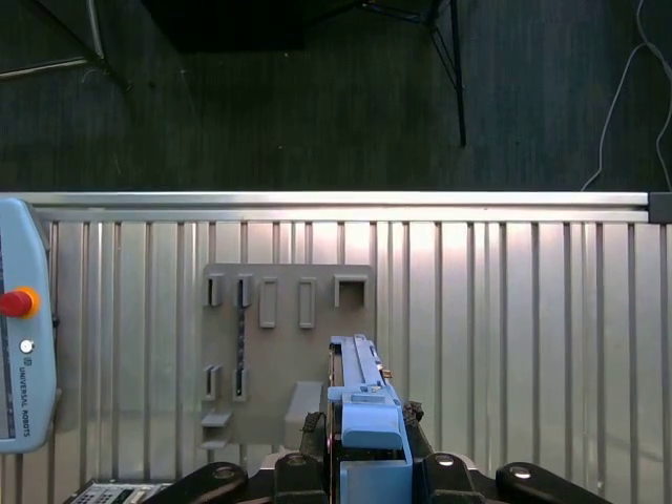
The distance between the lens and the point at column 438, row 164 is 132.7cm.
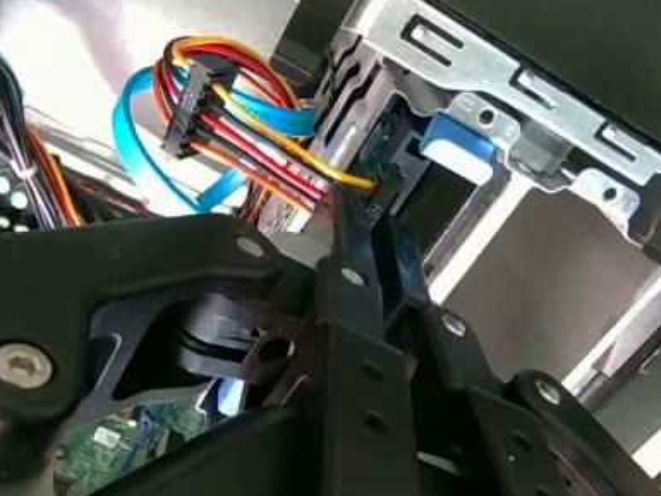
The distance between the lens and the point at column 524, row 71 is 13.7cm.
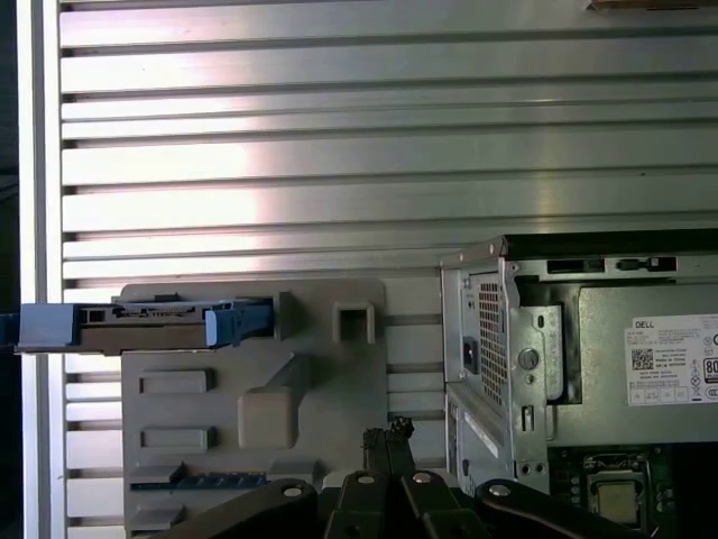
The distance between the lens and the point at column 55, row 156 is 37.5cm.
